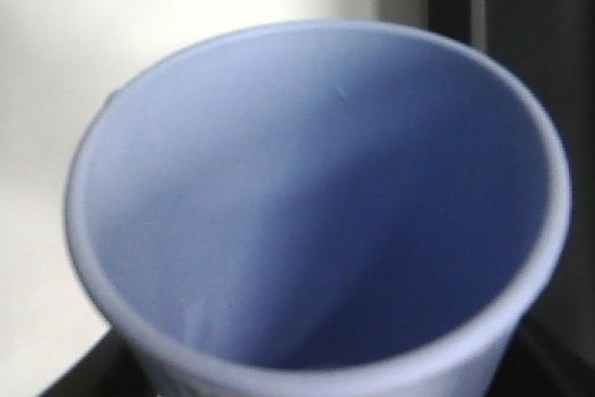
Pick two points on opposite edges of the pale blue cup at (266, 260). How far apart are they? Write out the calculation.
Physical size ≈ 7.4 cm
Edge pixels: (73, 260), (556, 260)
Size in the image = 556 - 73 = 483 px
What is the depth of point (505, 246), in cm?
11.6
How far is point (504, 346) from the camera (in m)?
0.10
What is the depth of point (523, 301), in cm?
8.9
